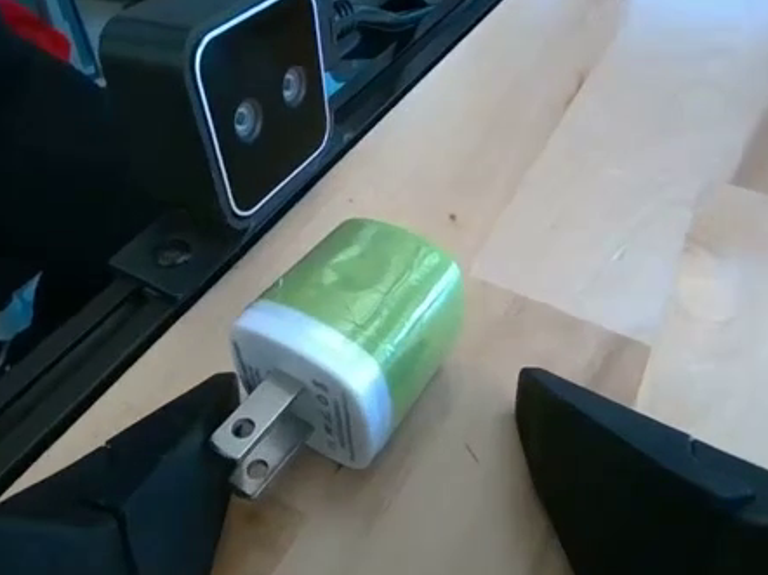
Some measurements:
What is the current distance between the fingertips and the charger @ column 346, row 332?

3.3 cm

